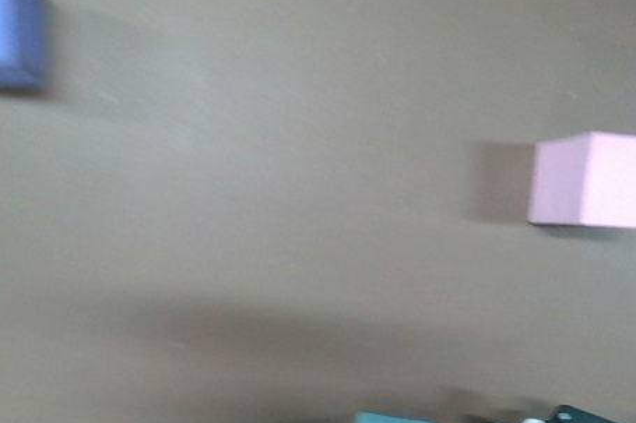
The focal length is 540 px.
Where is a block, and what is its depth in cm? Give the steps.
Location: (597, 177)
Opposite edges: (599, 225), (603, 133)
Size in the image = √((603 − 599)² + (225 − 133)²) = 92 px
Actual size ≈ 5.9 cm
Depth = focal length × actual size ÷ size in the image = 540 × 5.9 ÷ 92 = 34.6 cm
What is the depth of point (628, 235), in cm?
43.2
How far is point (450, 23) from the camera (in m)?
0.388
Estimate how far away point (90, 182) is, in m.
0.375
